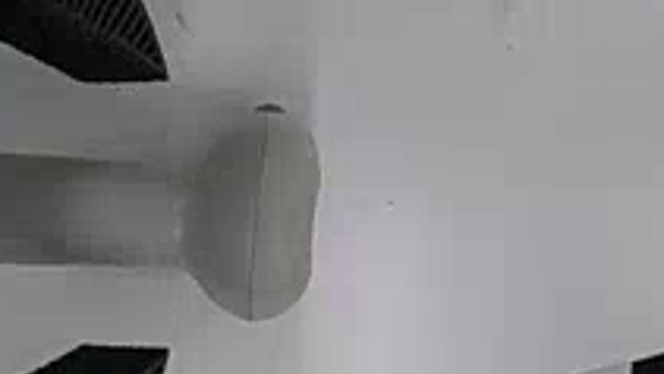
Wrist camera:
Say whether pixel [7, 341] sits closer to the lens than pixel [549, 51] does. Yes or no?
Yes
Does the gap between the lens and pixel [615, 246] exceed 20 cm? Yes or no?
Yes
Pixel [121, 124] — depth, in centimetres?
24.3 cm
Need the closer of pixel [656, 231] and pixel [328, 281] to the camera.
Pixel [328, 281]
What's the depth of pixel [533, 359] in this frame, in centimetres?
36.4 cm
Estimate, in the real 3D scene, the distance from pixel [121, 124] to pixel [533, 359]. In centimetres, please.
24.9 cm
